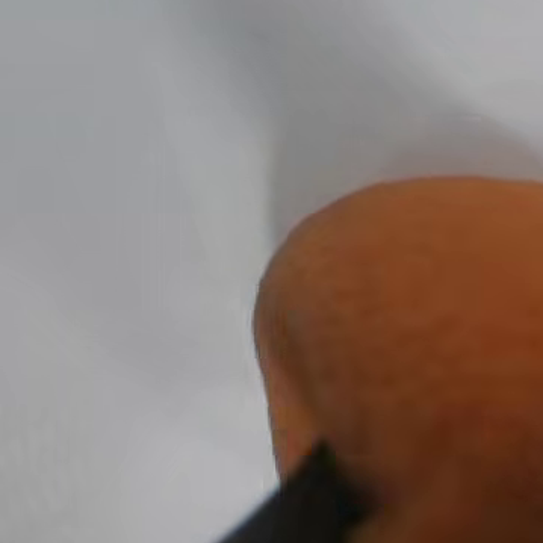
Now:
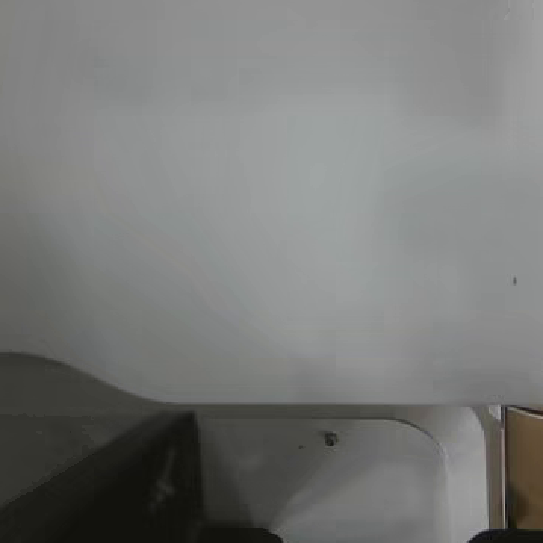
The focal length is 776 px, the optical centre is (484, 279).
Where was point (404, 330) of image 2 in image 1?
out of view
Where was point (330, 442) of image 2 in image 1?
out of view
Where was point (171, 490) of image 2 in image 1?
on the gripper
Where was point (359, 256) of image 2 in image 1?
out of view
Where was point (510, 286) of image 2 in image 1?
out of view
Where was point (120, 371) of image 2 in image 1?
out of view
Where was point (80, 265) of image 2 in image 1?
out of view
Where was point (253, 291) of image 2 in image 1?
out of view
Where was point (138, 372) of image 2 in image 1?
out of view
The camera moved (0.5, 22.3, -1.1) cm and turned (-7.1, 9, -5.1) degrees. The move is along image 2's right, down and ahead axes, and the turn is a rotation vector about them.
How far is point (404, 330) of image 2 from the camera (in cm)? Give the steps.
Match in image 1: out of view, so can't triangulate
Estimated depth: about 30.0 cm
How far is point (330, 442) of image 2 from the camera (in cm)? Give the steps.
Match in image 1: out of view, so can't triangulate
Estimated depth: about 55.5 cm
